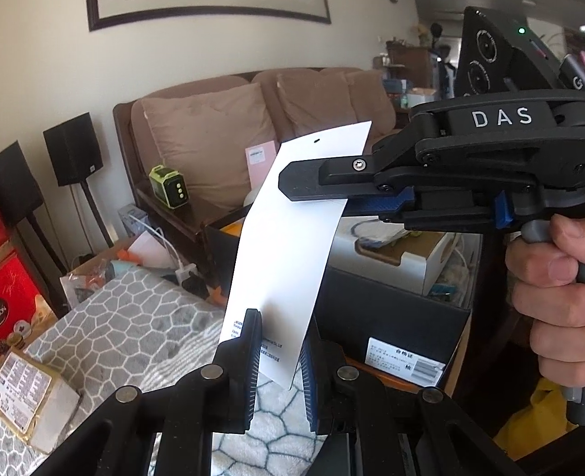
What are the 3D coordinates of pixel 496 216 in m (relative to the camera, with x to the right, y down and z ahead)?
(0.095, -0.011, 0.104)

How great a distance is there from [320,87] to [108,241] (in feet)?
4.272

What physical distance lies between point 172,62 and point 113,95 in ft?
1.054

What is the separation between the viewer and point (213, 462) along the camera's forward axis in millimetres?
164

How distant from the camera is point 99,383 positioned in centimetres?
23.0

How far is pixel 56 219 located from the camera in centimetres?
78.6

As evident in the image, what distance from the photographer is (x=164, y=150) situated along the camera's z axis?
872 millimetres

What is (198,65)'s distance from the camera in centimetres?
110.8

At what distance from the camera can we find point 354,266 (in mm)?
299

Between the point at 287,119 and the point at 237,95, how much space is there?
30.7 centimetres

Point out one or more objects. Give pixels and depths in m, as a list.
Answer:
- white card [294,246]: 0.133 m
- grey patterned blanket [131,318]: 0.319 m

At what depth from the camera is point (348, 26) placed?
1830mm

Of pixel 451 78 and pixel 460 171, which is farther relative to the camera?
pixel 451 78

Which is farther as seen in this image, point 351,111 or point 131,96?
point 351,111

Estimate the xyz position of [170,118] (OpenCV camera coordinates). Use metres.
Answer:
(-0.433, -0.435, 0.868)

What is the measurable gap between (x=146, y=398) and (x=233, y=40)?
62.87 inches

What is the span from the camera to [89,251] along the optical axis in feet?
3.048

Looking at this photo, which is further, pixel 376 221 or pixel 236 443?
pixel 376 221
